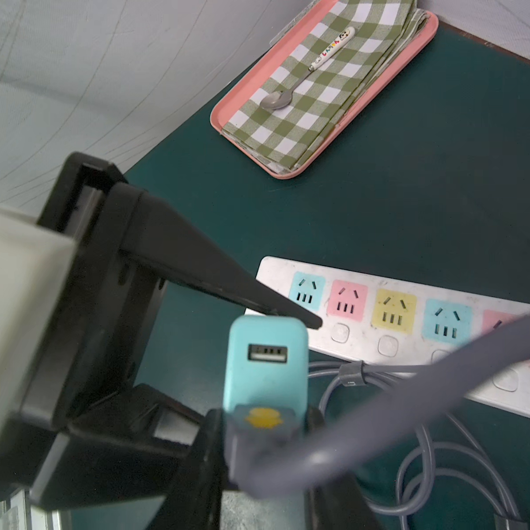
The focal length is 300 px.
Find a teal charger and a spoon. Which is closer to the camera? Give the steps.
Teal charger: at (267, 341), depth: about 9.2 cm
Spoon: at (279, 98), depth: about 46.2 cm
Comparison: 9.2 < 46.2
Answer: teal charger
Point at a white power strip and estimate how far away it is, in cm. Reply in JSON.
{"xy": [391, 321], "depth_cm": 27.5}
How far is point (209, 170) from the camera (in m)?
0.477
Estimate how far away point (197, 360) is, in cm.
35.3
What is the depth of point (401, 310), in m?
0.275
